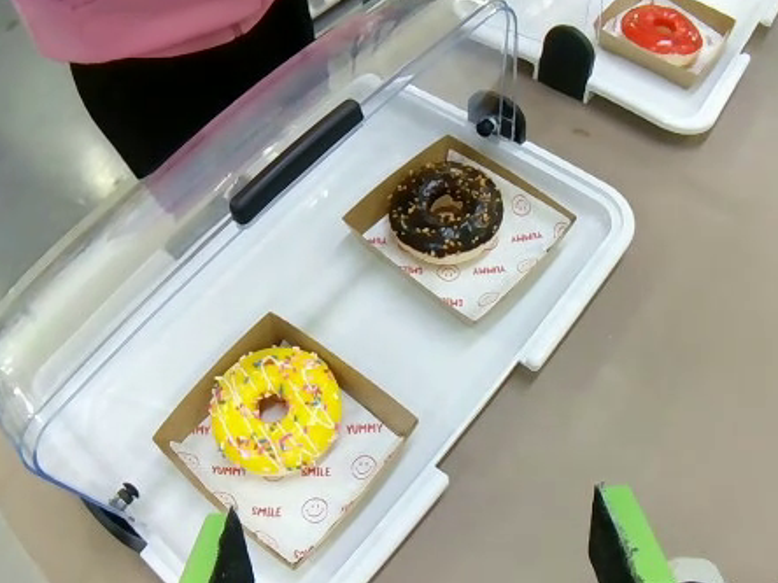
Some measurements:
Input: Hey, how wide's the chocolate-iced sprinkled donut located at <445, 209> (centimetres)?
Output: Around 9.0 cm.
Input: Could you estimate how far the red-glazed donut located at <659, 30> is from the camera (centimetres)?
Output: Around 59.8 cm.
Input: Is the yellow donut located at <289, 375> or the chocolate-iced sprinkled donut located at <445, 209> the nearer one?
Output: The yellow donut.
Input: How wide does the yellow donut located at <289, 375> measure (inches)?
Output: Around 3.5 in.
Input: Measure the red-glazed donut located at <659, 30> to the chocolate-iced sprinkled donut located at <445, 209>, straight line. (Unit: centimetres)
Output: Around 34.4 cm.
